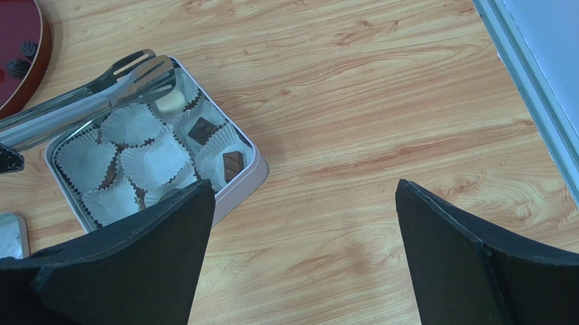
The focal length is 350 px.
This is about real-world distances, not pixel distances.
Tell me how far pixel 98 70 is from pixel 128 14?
9.9 cm

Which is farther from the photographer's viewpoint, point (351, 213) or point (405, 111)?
point (405, 111)

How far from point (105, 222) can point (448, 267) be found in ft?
1.246

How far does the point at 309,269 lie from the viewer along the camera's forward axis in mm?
362

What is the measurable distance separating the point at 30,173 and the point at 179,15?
0.939 feet

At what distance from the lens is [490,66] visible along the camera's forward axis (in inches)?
15.66

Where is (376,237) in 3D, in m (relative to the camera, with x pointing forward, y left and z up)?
(0.360, -0.091, -0.078)

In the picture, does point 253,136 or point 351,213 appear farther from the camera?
point 253,136

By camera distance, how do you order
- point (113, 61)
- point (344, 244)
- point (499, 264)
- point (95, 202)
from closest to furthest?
point (499, 264) → point (344, 244) → point (95, 202) → point (113, 61)

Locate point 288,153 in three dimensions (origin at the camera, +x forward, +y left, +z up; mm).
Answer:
(406, 1, 11)

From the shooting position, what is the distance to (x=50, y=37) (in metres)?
0.516

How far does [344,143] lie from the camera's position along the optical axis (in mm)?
398

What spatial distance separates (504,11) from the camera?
0.457m

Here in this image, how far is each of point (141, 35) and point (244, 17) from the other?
0.502 feet

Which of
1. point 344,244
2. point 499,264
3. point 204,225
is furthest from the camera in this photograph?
point 344,244

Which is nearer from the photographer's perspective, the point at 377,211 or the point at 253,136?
the point at 377,211

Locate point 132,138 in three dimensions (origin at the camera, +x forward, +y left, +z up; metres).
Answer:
(0.409, 0.180, 0.028)

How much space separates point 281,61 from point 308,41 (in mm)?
45

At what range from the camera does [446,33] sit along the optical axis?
421mm

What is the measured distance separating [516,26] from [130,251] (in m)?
0.543

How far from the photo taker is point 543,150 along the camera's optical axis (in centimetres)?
35.8

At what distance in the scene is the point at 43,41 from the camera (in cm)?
49.9

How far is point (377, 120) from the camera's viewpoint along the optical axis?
40.0cm
